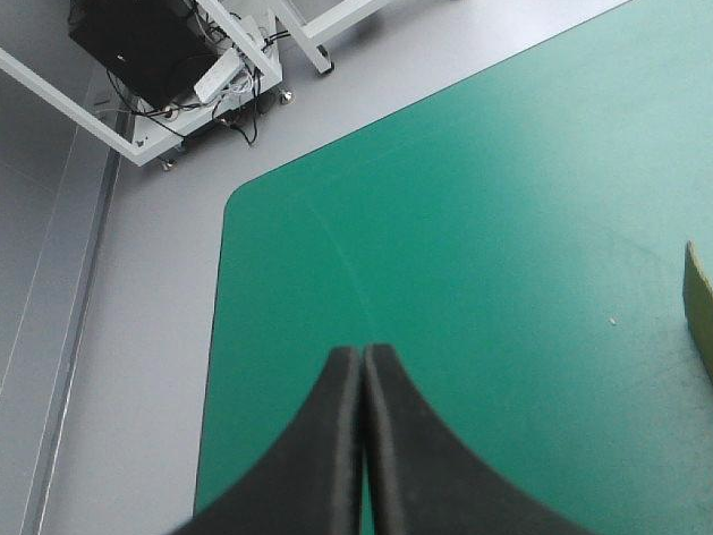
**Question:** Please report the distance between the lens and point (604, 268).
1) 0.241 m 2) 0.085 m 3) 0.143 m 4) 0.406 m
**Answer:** 4) 0.406 m

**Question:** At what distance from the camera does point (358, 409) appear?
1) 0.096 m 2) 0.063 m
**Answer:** 1) 0.096 m

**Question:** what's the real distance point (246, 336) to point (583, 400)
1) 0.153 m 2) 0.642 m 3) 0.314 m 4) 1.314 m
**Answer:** 3) 0.314 m

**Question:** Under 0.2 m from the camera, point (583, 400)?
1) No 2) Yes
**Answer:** 1) No

